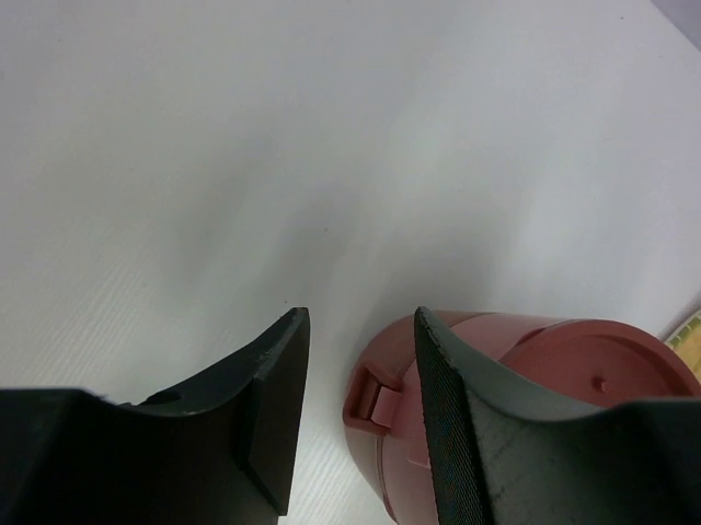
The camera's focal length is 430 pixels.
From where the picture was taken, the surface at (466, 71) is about 0.367 meters away.
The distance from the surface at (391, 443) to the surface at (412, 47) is 0.304 meters.
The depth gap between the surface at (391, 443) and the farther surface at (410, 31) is 0.134 meters.
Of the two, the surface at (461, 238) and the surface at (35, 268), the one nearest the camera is the surface at (35, 268).
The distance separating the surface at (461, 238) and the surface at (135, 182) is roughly 0.247 meters.
